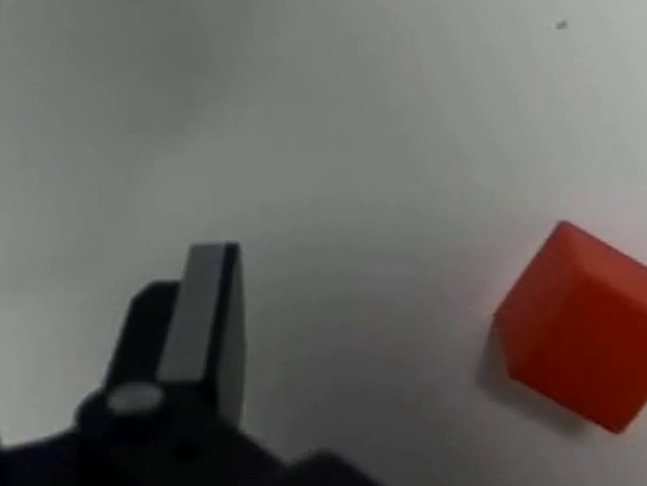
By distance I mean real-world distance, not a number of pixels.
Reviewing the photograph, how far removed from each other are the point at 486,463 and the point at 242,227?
0.474 feet

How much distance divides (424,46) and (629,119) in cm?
8.3

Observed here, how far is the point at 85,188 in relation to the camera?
0.442m

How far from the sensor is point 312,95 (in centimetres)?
42.3

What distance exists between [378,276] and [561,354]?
0.081 m

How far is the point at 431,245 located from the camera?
443 millimetres

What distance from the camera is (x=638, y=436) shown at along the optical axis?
1.539 ft

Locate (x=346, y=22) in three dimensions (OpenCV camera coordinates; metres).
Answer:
(0.009, -0.083, 0.412)

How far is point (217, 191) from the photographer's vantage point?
0.440 meters

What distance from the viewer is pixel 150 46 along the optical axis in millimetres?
419

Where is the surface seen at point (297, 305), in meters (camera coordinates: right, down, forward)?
(-0.011, 0.025, 0.456)

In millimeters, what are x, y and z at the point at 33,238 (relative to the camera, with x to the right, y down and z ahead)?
(-117, -2, 451)

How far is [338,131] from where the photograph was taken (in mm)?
428

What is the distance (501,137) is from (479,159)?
1.2 centimetres

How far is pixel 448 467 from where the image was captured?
47.9 centimetres

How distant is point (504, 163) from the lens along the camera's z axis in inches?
16.87

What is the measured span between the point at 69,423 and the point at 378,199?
6.53 inches
